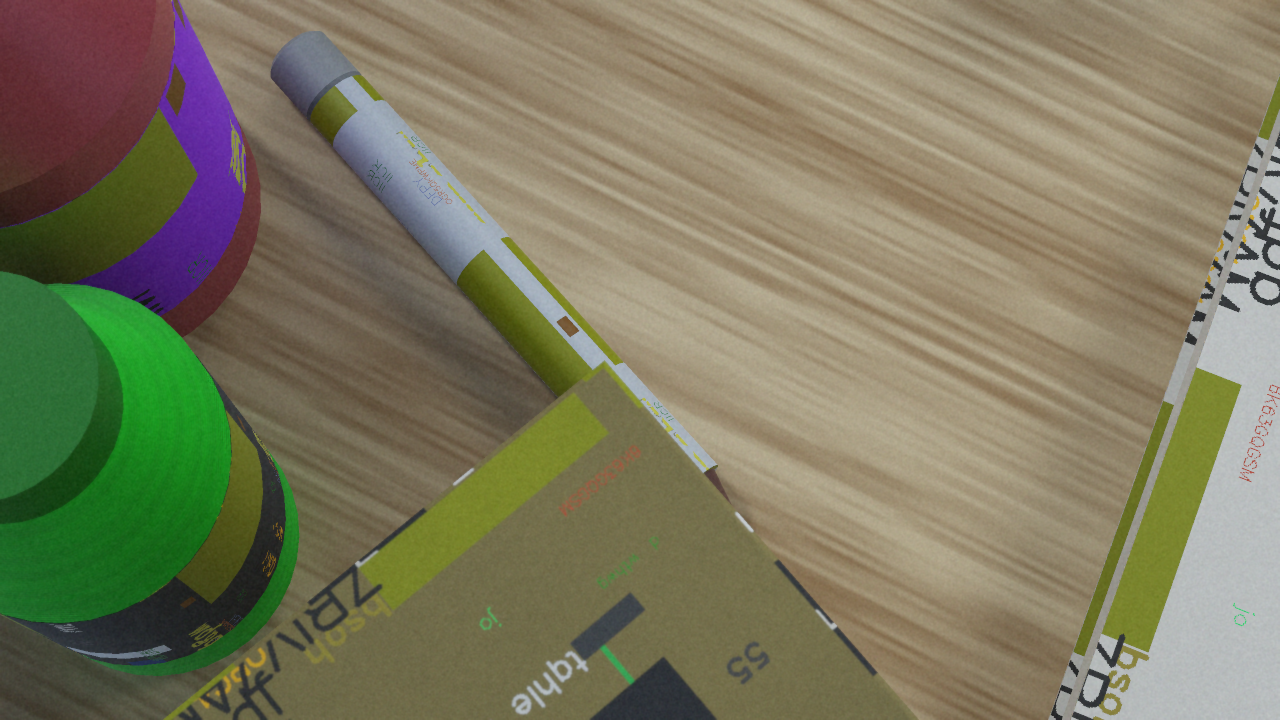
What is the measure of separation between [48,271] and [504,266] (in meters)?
0.08

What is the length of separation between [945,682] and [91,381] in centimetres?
16.2

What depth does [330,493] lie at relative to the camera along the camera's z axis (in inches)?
14.34

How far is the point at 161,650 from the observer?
0.33 metres

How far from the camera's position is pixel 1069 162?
0.38 m

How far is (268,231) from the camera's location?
377mm

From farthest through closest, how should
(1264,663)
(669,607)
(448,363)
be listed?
(448,363)
(1264,663)
(669,607)

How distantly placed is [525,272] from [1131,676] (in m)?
0.12

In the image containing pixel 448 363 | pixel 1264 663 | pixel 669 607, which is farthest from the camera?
pixel 448 363

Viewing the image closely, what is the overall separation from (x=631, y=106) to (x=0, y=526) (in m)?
0.15

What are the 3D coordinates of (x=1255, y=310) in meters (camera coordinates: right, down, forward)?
(0.102, -0.008, 0.348)

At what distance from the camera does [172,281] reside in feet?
1.14

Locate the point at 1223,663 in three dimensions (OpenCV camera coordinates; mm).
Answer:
(93, 48, 333)

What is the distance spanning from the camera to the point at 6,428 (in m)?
0.26

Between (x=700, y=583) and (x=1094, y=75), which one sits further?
(x=1094, y=75)

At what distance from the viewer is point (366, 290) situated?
0.37 metres

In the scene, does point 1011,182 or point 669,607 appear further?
point 1011,182

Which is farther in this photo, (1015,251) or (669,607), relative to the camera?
(1015,251)

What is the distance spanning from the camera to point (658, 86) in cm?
38.4

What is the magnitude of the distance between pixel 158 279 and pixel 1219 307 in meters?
0.18

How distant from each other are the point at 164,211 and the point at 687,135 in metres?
0.10

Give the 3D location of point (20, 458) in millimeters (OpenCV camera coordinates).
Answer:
(-76, 12, 258)

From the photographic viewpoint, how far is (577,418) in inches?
9.32
